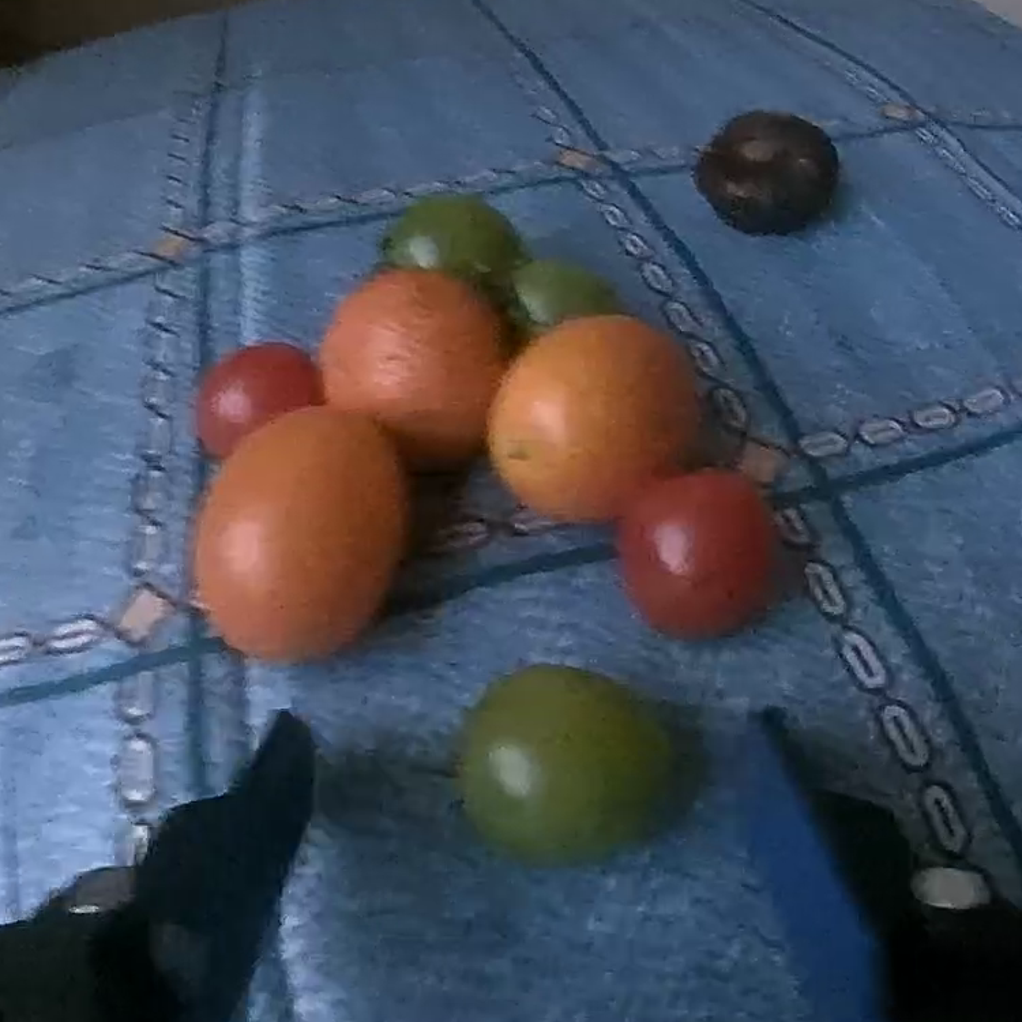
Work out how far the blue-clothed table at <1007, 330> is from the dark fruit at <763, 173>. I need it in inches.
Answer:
approx. 3.1 inches
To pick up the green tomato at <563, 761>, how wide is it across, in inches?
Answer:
approx. 1.3 inches
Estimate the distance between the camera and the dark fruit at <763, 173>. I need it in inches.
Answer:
approx. 8.3 inches
